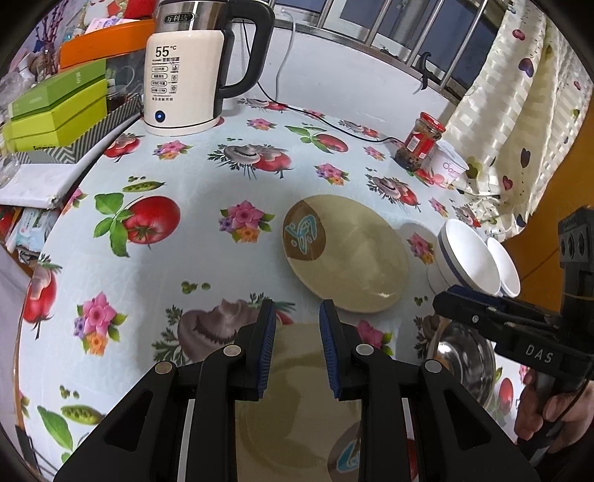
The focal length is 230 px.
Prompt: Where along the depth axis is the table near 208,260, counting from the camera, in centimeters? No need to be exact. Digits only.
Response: 20

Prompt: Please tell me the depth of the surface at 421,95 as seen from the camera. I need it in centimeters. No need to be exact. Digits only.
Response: 51

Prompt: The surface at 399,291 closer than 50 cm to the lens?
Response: yep

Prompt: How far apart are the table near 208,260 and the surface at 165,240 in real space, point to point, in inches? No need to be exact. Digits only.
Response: 2

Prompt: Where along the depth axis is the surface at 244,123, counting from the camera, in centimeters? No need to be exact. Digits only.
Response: 37

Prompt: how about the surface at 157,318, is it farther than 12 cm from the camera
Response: yep

